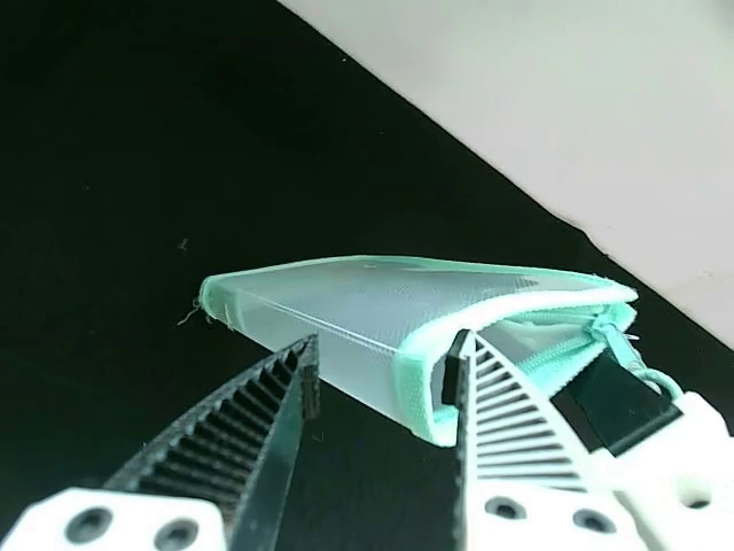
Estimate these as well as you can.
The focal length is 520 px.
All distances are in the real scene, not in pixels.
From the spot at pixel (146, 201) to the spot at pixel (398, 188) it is 0.19 m.
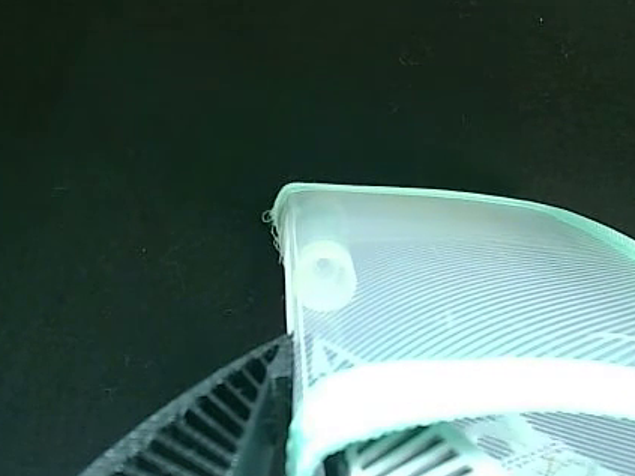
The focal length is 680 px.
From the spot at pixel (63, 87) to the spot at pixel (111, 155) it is 0.03 m.
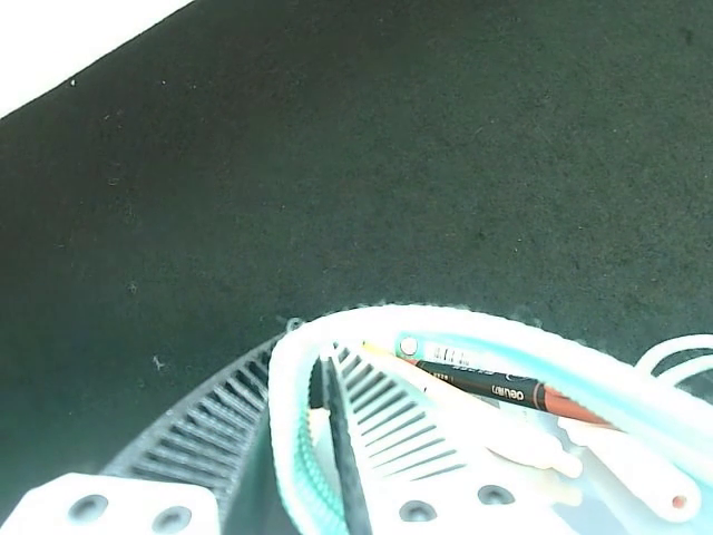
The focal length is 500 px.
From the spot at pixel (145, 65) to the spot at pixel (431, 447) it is 0.33 m.
